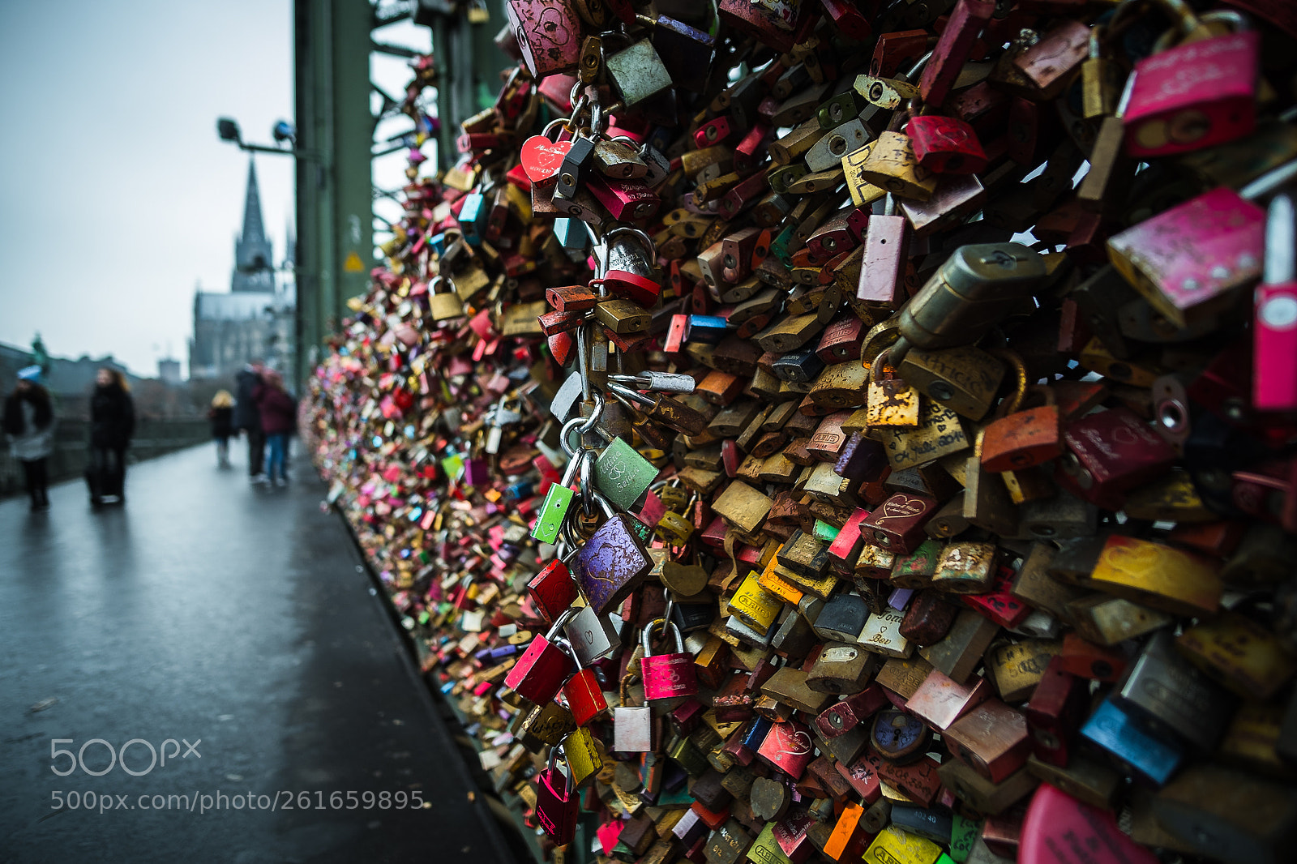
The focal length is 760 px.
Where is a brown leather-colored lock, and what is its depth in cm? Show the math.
Location: (1022, 429)
Opposite edges: (1013, 470), (1021, 360)
Size in pixels = √((1021 − 1013)² + (470 − 360)²) = 110 px
Real size ≈ 4.9 cm
Depth = focal length × real size ÷ size in pixels = 760 × 4.9 ÷ 110 = 33.9 cm
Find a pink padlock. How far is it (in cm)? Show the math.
Location: (1193, 254)
Opposite edges: (1127, 280), (1264, 224)
Size in pixels = √((1264 − 1127)² + (280 − 224)²) = 148 px
Real size ≈ 5.3 cm
Depth = focal length × real size ÷ size in pixels = 760 × 5.3 ÷ 148 = 27.2 cm
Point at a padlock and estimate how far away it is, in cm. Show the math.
Location: (969, 296)
Opposite edges: (892, 348), (1035, 253)
Size in pixels = √((1035 − 892)² + (348 − 253)²) = 172 px
Real size ≈ 7.6 cm
Depth = focal length × real size ÷ size in pixels = 760 × 7.6 ÷ 172 = 33.6 cm
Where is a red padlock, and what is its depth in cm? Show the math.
Location: (542, 665)
Opposite edges: (524, 698), (572, 609)
Size in pixels = √((572 − 524)² + (698 − 609)²) = 101 px
Real size ≈ 5.9 cm
Depth = focal length × real size ÷ size in pixels = 760 × 5.9 ÷ 101 = 44.4 cm
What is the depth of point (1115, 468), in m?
0.31
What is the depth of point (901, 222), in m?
0.39
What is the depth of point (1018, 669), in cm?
35.9
